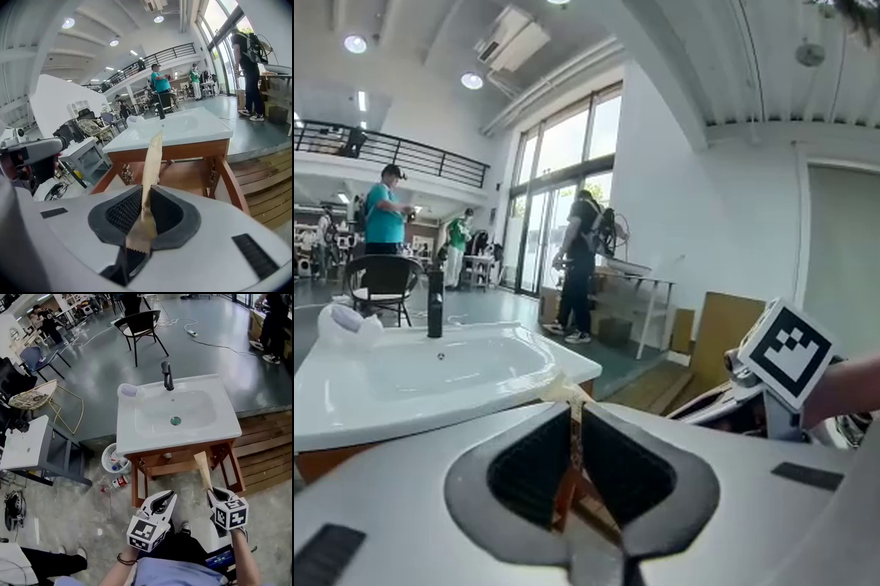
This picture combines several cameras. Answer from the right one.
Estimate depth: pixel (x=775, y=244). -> 1.73 meters
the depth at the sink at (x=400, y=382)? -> 0.36 meters
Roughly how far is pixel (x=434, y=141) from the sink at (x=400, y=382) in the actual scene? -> 6.54 meters
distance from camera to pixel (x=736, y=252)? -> 1.97 meters
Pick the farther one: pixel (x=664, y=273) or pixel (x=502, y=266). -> pixel (x=502, y=266)
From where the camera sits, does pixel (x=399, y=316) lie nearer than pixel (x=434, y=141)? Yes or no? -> yes
